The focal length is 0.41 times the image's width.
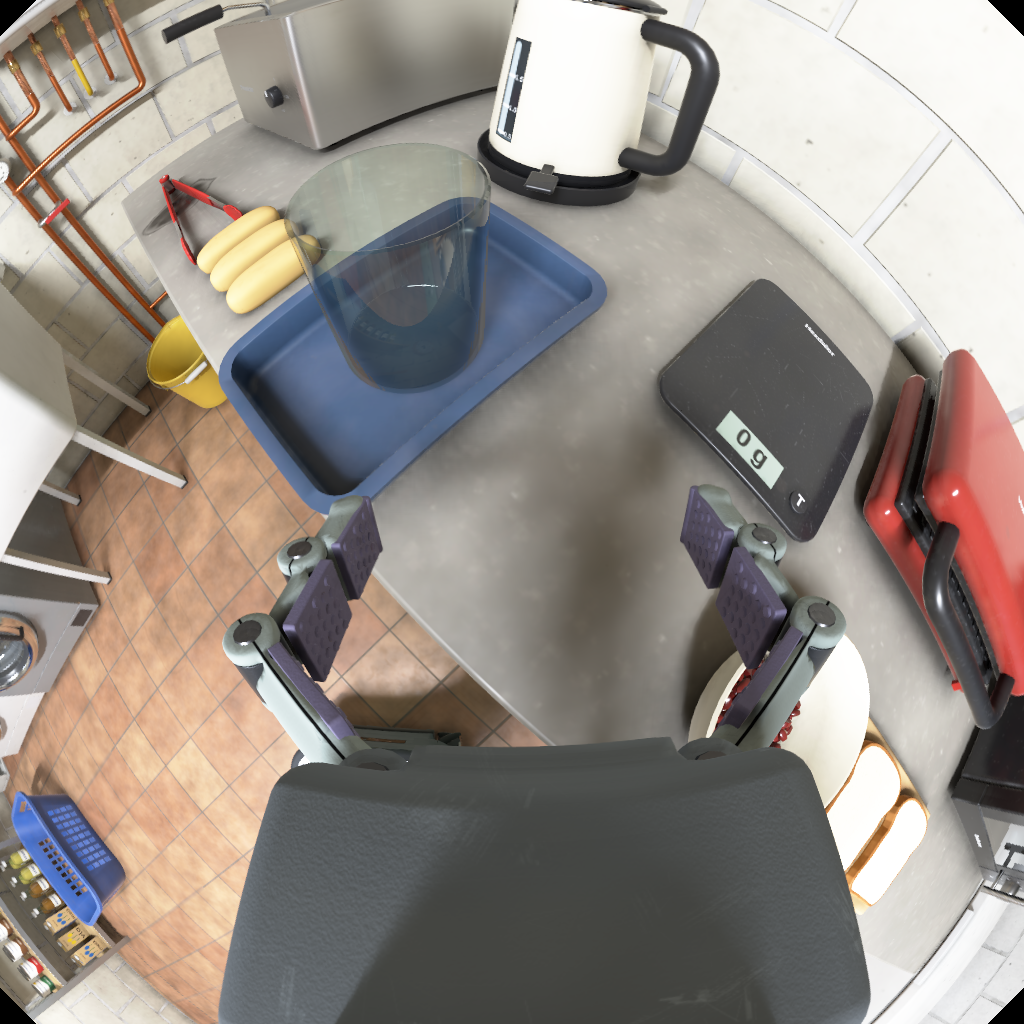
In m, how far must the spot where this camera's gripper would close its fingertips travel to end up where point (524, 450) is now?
0.14

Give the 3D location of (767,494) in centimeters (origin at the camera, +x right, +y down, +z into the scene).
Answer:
(18.2, -1.2, 26.3)

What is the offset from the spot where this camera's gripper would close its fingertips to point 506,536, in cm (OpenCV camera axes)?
(-1.0, 1.4, 12.0)

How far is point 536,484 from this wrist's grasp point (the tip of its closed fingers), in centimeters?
13.1

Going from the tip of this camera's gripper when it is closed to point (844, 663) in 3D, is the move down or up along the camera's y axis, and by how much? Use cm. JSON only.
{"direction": "down", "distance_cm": 9.8}

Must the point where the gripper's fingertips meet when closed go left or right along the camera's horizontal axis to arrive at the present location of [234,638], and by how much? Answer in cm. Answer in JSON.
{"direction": "left", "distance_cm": 7.0}

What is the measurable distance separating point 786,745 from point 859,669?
78mm

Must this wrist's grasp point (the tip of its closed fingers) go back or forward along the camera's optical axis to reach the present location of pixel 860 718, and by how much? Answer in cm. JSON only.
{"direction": "forward", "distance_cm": 4.8}

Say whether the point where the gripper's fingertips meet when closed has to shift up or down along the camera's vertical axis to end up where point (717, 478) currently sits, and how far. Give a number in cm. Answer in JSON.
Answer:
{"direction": "up", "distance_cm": 2.6}

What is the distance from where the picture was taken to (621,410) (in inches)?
11.27

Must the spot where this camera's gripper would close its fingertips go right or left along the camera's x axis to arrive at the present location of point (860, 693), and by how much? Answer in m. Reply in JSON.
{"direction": "right", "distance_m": 0.224}

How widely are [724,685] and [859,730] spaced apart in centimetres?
13.1

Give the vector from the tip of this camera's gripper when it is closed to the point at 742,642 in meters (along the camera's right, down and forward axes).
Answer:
(0.054, 0.032, -0.045)

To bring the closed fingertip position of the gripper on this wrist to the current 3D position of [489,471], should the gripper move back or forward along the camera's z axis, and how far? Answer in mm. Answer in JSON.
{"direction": "forward", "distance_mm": 129}

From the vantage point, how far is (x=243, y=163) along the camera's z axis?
340 mm

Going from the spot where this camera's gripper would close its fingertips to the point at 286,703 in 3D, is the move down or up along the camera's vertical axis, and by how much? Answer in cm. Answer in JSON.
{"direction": "down", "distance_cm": 3.8}

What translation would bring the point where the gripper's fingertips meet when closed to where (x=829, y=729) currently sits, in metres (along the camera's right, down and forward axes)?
(0.215, 0.150, 0.068)

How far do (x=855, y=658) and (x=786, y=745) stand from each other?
0.273 ft

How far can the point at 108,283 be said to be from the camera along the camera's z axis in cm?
76.5

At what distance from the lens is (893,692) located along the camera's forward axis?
10.00 inches
